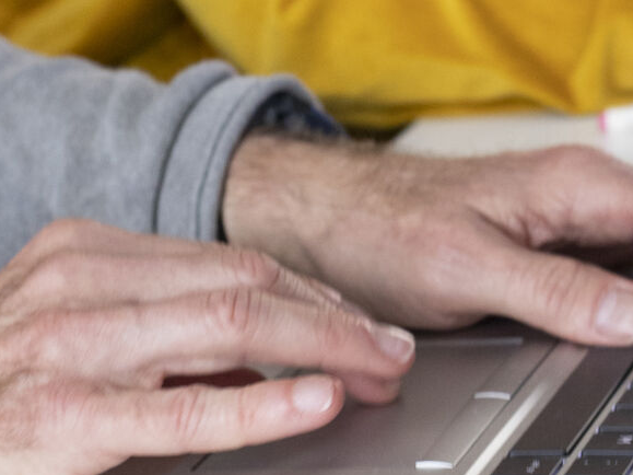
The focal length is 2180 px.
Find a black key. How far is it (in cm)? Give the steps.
Position in the image: (576, 402)
Opposite edges: (529, 454), (626, 348)
Span in the image = √((626 − 529)² + (454 − 348)²) = 144 px
Actual span ≈ 6.5 cm
Depth = focal length × actual span ÷ span in the image = 2180 × 6.5 ÷ 144 = 98.4 cm
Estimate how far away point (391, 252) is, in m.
1.153
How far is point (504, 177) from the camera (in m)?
1.178
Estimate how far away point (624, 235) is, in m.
1.163
